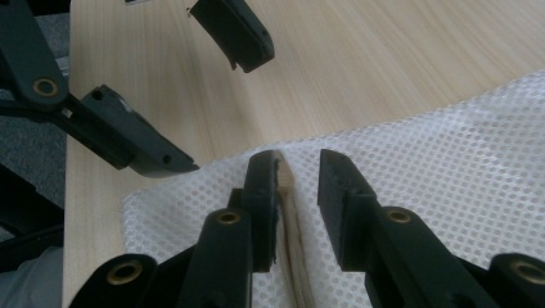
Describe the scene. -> A white, mesh-textured fabric item with a beige strip lies on a light wood-grain table. Black gripper fingers reach in from the bottom of the view, close to the strip. More black jointed gripper parts are visible at the upper left.
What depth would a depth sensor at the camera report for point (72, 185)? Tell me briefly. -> 15.0 cm.
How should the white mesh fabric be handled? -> Pinch it gently by an edge or fold and lift slowly so the mesh doesn't snag or tear.
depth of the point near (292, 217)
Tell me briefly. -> Depth: 13.3 cm.
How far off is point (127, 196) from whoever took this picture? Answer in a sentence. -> The depth is 14.4 cm.
